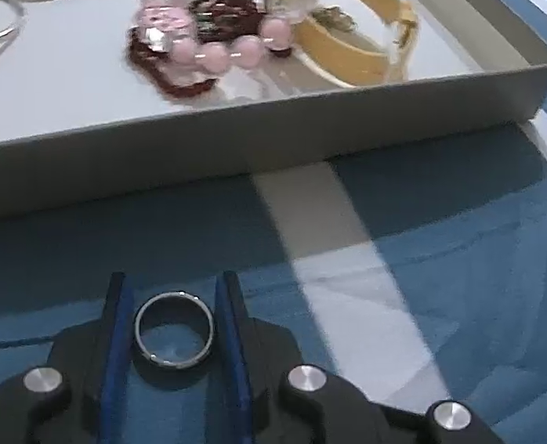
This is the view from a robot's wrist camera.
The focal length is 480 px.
Q1. What's the depth of point (317,203) in this frame?
A1. Roughly 15.5 centimetres

Q2. how far point (230,178) from point (221,366)
A2. Roughly 6.2 centimetres

Q3. Where along the depth axis is point (45,409), counting from the camera?
A3. Roughly 6.7 centimetres

Q4. Where along the depth axis is point (11,142), counting from the camera?
A4. Roughly 10.6 centimetres

Q5. What distance is point (308,204) from the camera at?
A5. Roughly 15.5 centimetres

Q6. Give the range difference of point (230,178) relative to point (221,366).
A6. Roughly 3.6 centimetres

Q7. Camera-to-point (164,2) range?
A7. Roughly 19.3 centimetres

Q8. Measure the straight-line distance from point (308,204) to point (45,409).
A8. Roughly 10.6 centimetres

